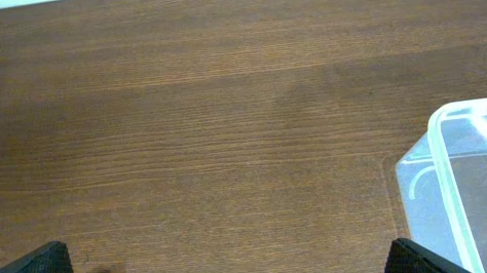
How far should the end effector advance along its axis to be level with the container near (x=478, y=170)?
Answer:
Approximately 18.5 centimeters.
gripper to the container near (x=478, y=170): go left or go right?
Answer:
Right.
